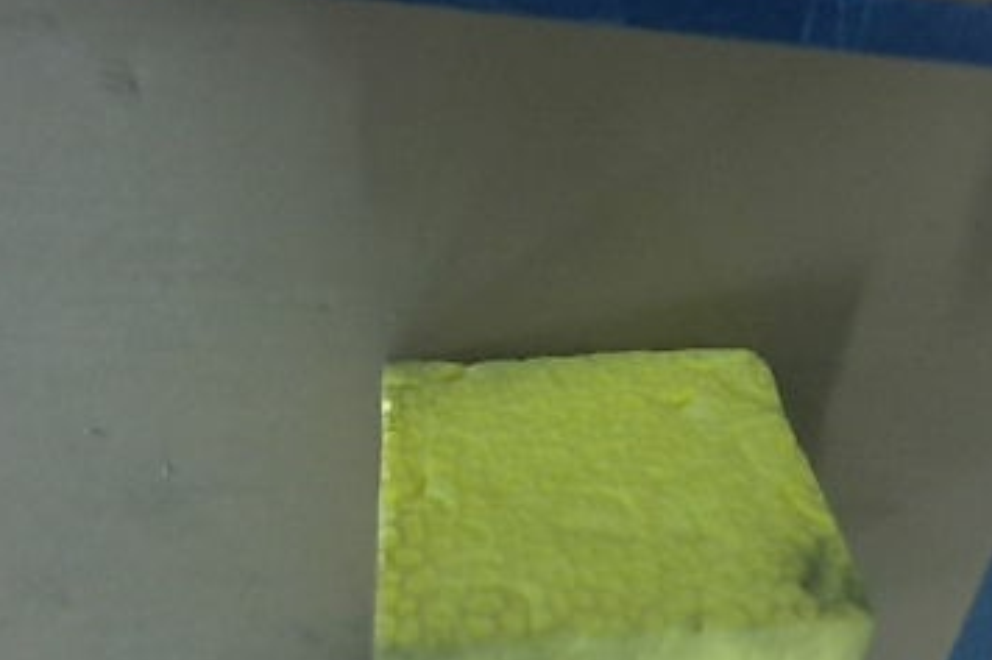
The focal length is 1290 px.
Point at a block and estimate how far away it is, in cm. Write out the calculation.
Location: (628, 627)
Edges: (376, 658), (868, 634)
Size in the image = √((868 - 376)² + (658 - 634)²) = 493 px
True size ≈ 5.9 cm
Distance = focal length × true size / size in the image = 1290 × 5.9 / 493 = 15.4 cm
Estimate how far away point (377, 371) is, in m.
0.201
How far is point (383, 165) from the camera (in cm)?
18.3
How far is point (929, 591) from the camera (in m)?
0.237
